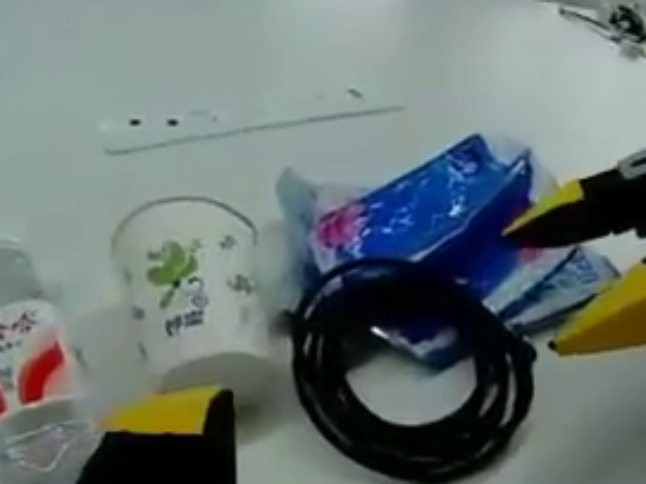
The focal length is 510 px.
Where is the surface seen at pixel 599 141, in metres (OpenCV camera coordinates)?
(0.335, -0.120, 0.538)

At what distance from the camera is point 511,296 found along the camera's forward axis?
273 millimetres

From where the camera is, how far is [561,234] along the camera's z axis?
0.227 m

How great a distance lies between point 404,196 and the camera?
0.304 metres

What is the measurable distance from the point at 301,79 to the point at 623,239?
0.356 meters

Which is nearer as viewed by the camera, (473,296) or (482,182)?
(473,296)

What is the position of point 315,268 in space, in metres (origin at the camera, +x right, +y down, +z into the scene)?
(-0.004, 0.014, 0.275)

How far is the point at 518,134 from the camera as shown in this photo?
506mm

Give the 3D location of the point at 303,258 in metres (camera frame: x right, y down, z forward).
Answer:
(-0.011, 0.009, 0.277)

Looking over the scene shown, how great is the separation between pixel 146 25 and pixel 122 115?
0.776 ft

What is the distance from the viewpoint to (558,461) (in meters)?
0.213

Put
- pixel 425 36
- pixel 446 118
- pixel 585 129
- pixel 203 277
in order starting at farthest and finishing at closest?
pixel 425 36 → pixel 585 129 → pixel 446 118 → pixel 203 277

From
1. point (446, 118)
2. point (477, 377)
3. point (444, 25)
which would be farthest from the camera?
point (444, 25)

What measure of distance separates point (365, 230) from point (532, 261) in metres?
0.101

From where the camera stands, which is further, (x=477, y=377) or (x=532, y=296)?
(x=532, y=296)

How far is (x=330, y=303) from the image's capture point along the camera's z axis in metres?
0.240

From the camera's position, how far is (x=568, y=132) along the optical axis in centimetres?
53.9

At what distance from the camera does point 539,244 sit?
0.767 feet

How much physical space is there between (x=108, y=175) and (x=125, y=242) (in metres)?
0.139

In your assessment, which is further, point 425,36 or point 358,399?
point 425,36

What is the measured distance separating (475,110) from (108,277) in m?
0.430

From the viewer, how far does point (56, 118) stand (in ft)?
1.236

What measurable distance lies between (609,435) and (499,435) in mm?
71
